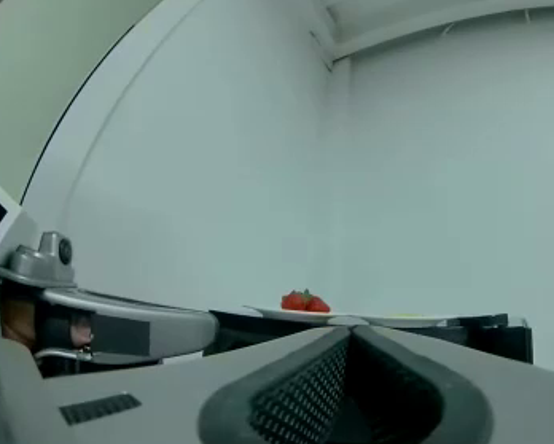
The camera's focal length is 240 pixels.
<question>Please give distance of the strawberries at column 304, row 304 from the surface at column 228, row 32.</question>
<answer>The 3D distance between the strawberries at column 304, row 304 and the surface at column 228, row 32 comes to 42.0 inches.</answer>
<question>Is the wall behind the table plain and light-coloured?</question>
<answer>Yes, it is.</answer>
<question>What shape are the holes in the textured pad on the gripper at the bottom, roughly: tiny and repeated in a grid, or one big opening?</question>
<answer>Tiny and repeated in a grid</answer>
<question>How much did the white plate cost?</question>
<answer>The photo can't show what the plate cost, so I can't tell.</answer>
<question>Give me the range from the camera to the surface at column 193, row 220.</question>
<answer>Looking through the camera, the surface at column 193, row 220 is about 29.4 inches away.</answer>
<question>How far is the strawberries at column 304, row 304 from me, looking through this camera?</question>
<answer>The z-distance from the camera to the strawberries at column 304, row 304 is 12.5 inches.</answer>
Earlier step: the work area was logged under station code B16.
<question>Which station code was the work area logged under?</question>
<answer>The work area was logged under station code B16.</answer>
